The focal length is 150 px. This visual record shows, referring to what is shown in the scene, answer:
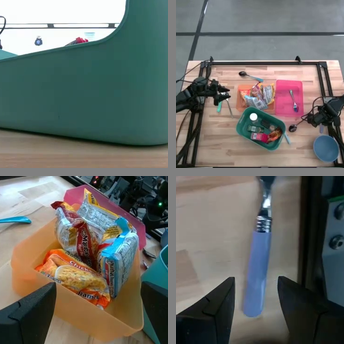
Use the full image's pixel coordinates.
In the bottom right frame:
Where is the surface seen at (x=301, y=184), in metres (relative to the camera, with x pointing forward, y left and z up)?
(0.099, -0.026, 0.048)

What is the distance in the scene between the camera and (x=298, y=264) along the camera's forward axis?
0.134 meters

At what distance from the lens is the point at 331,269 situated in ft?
0.342

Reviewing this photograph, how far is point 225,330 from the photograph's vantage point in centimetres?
7.4

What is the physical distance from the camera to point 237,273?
122 millimetres

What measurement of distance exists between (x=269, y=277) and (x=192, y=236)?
0.073 m

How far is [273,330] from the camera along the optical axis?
18.2 cm

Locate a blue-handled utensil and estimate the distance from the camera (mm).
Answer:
(257, 277), 122 mm

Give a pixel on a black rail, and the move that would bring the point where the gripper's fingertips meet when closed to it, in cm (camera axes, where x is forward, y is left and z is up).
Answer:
(311,236), offset (-0.5, -3.4, 3.4)

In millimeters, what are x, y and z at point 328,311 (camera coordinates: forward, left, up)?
(63, -27, -20)

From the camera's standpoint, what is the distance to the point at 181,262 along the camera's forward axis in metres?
0.102

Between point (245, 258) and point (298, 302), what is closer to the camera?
point (298, 302)

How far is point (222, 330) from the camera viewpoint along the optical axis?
67 mm

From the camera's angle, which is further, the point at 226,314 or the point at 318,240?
the point at 318,240

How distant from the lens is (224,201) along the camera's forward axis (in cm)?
9.1

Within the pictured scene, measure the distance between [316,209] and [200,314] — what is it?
8.4cm

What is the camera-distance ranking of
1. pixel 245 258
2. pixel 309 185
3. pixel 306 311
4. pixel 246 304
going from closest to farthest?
pixel 306 311
pixel 309 185
pixel 245 258
pixel 246 304

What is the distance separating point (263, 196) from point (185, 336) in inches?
3.45

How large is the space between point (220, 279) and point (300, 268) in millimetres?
69
